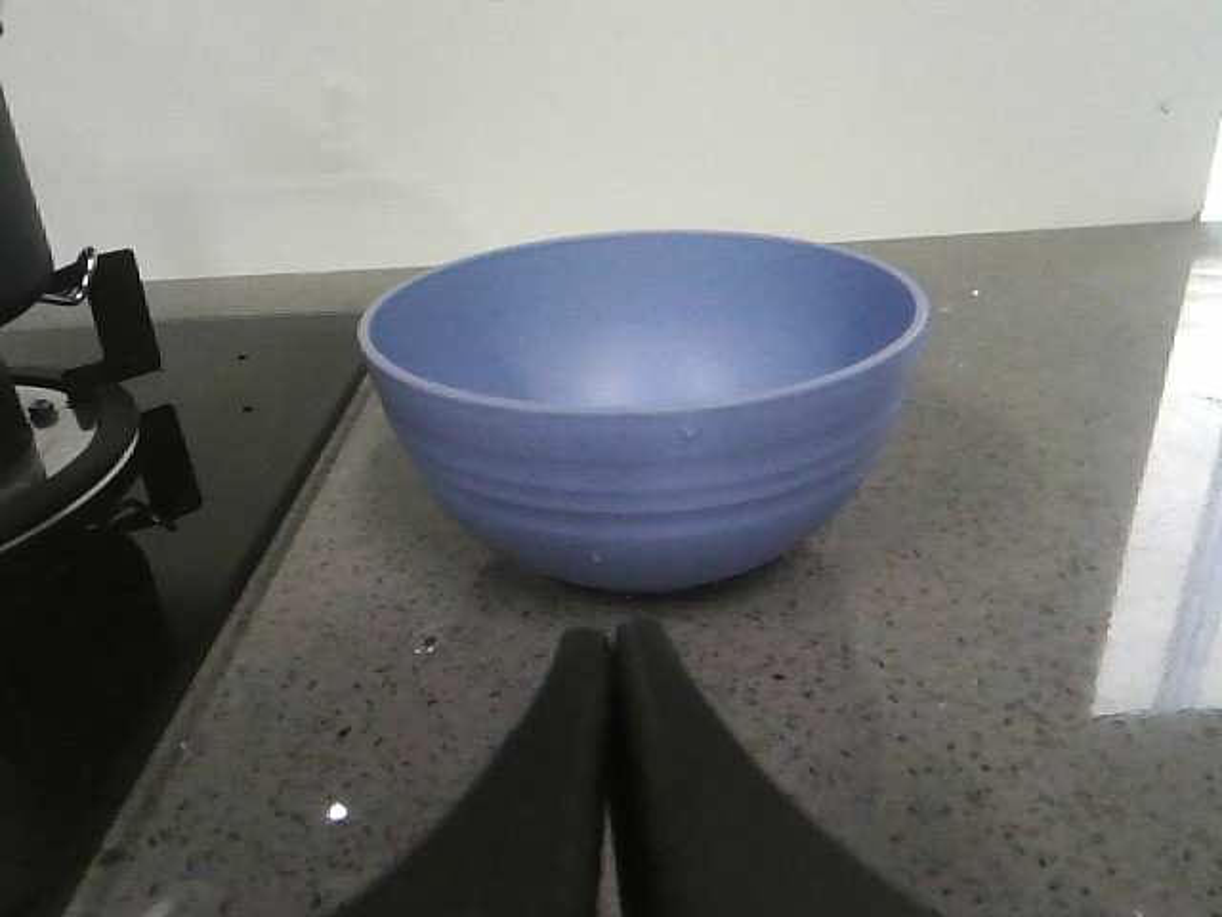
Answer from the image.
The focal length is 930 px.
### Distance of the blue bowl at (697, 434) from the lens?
The estimated depth of the blue bowl at (697, 434) from the camera is 190 millimeters.

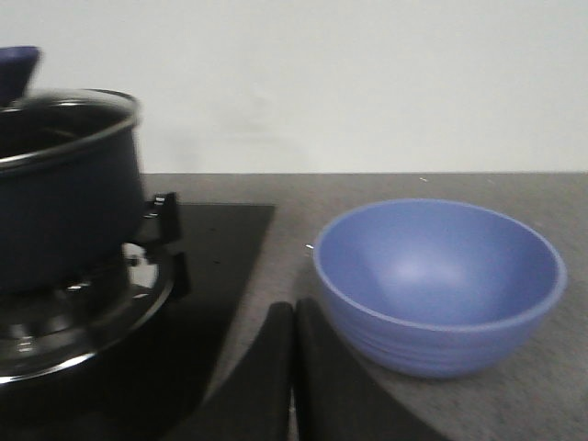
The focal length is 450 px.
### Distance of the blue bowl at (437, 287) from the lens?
The estimated depth of the blue bowl at (437, 287) from the camera is 346 millimeters.

